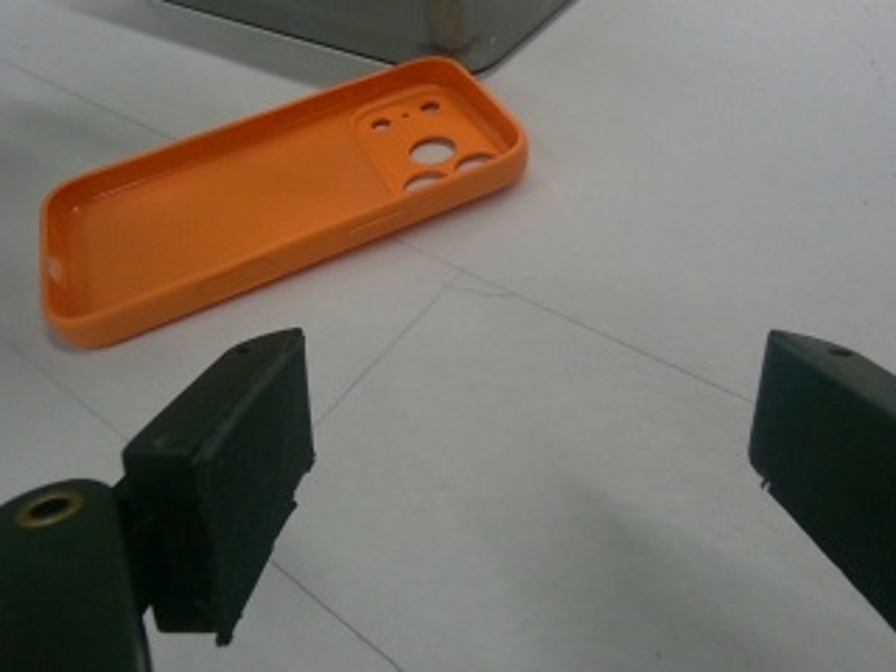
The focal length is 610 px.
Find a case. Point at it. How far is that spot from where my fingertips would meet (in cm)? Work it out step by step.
Where the fingertips would meet: pixel (522, 382), depth ≈ 11.2 cm
Case: pixel (275, 191), depth ≈ 20.6 cm
Forward = object depth − fingertip depth = 20.6 − 11.2 = 9.4 cm
Right of the fingertips ≈ -7.6 cm
Down from the fingertips ≈ -5.8 cm
Distance = √(forward² + right² + down²) = √(9.4² + (-7.6)² + (-5.8)²) = 13.4 cm
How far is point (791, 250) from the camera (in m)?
0.18
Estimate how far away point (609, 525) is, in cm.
13.0
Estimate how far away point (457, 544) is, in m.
0.13
